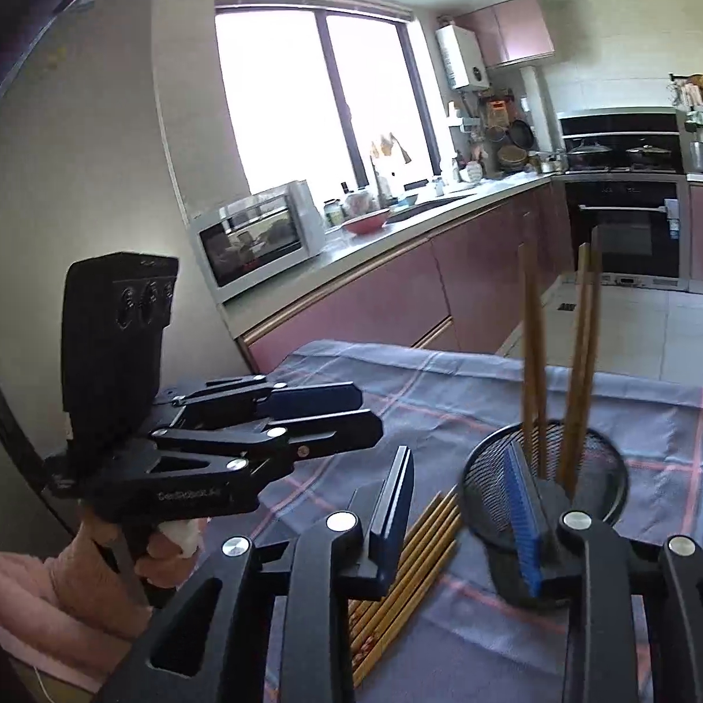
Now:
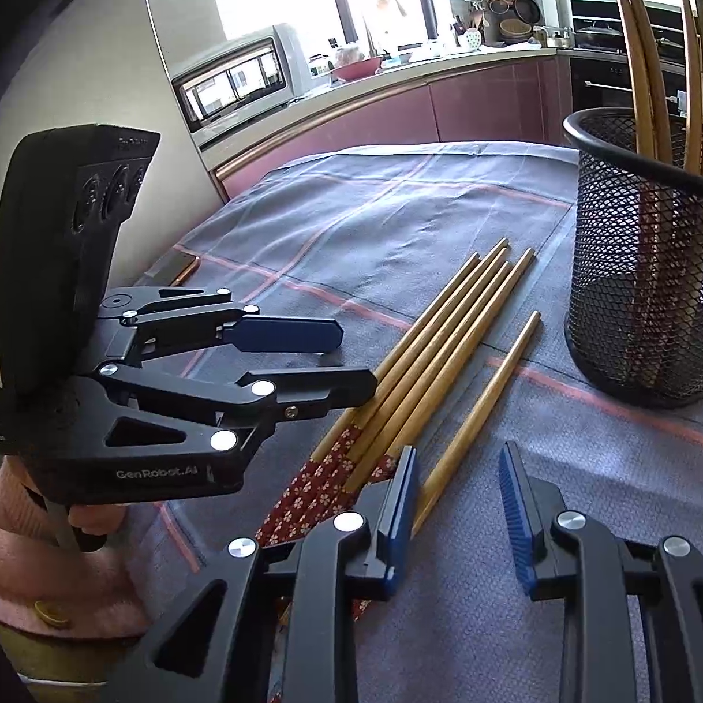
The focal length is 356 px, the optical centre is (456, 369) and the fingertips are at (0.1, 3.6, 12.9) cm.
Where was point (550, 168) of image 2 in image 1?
[508, 390]
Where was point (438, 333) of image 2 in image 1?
[409, 559]
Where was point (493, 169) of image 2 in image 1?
[464, 394]
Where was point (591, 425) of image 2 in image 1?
[493, 620]
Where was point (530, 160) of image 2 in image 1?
[493, 382]
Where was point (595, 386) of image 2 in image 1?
[501, 596]
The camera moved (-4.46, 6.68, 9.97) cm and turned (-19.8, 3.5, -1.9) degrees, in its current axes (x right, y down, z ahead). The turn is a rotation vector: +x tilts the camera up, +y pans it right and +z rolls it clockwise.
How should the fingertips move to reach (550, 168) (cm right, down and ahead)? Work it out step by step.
In image 1: (508, 390)
Lens distortion: too large to triangulate
Depth by eye ≈ 25.6 cm
Right of the camera ≈ 7.9 cm
Down from the camera ≈ -16.8 cm
From the fingertips = (right, down, depth) - fingertips = (7.9, -16.8, 25.6) - (0.1, 3.6, 12.9) = (7.8, -20.4, 12.7) cm
Between the fingers? no
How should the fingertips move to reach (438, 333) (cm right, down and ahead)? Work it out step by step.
In image 1: (409, 559)
Lens distortion: too large to triangulate
Depth by eye ≈ 16.2 cm
Right of the camera = (x - centre x) · depth / focal length = (438 - 456) · 16.2 / 356 = -0.8 cm
Down from the camera = (y - centre y) · depth / focal length = (333 - 369) · 16.2 / 356 = -1.6 cm
From the fingertips = (right, down, depth) - fingertips = (-0.8, -1.6, 16.2) - (0.1, 3.6, 12.9) = (-0.9, -5.2, 3.3) cm
Between the fingers? no
